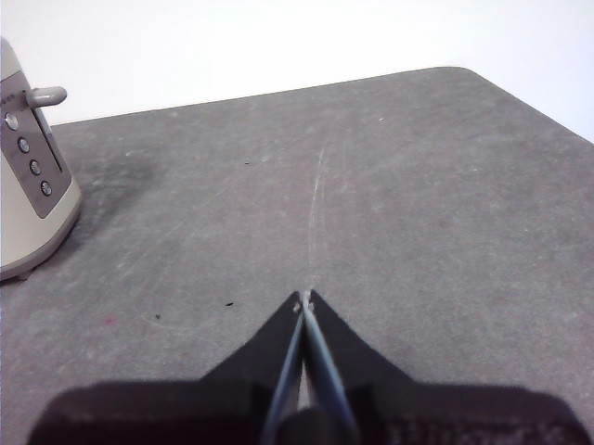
Query: In the left-right direction, how far is the toaster from the fingers? Report lengths in centimetres.
Result: left by 22.7
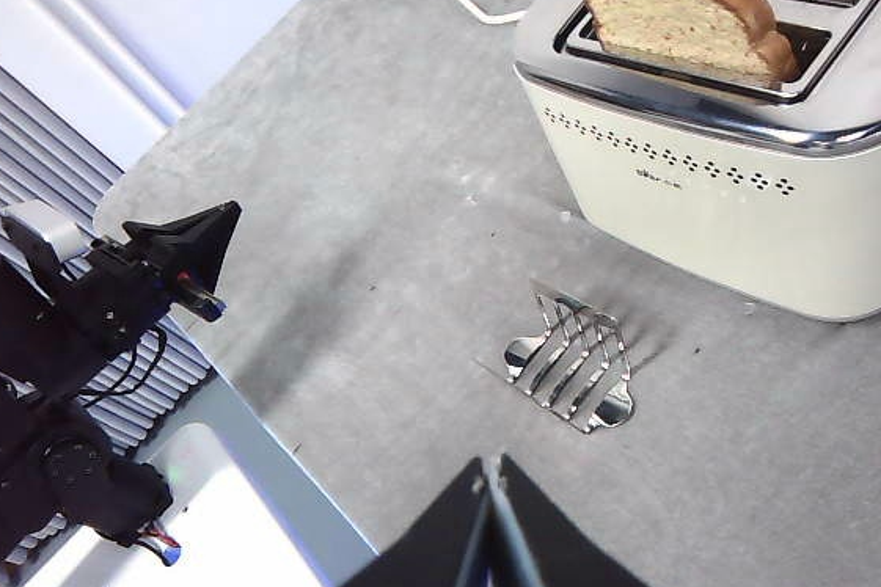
Query: In the left-right direction, how far is the toaster from the fingers? Report lengths in centimetres.
Result: right by 15.4
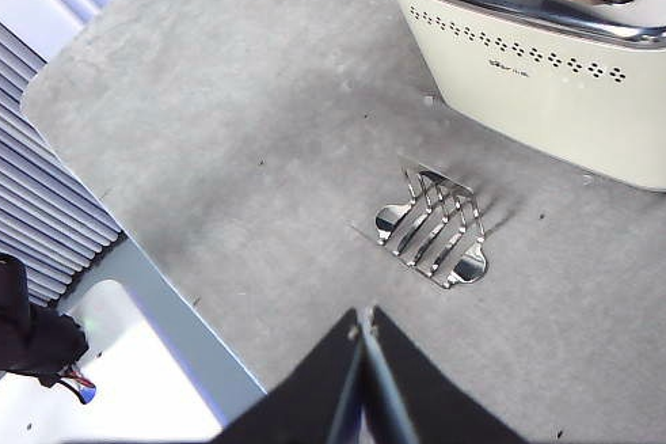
Query: In the left-right direction, how far is the toaster from the fingers? Report lengths in centimetres.
Result: right by 15.5
